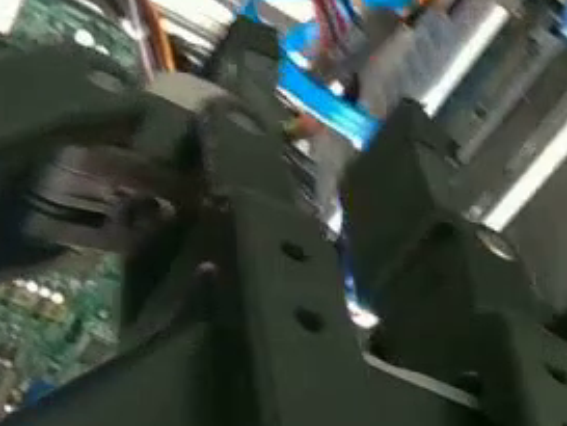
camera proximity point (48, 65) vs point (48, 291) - Point (48, 65).
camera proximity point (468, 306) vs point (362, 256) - Point (468, 306).
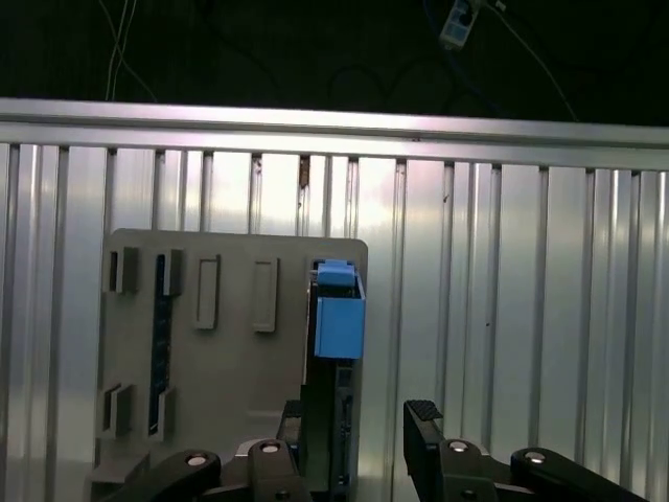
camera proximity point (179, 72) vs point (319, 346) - Point (319, 346).
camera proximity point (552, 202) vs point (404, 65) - Point (552, 202).
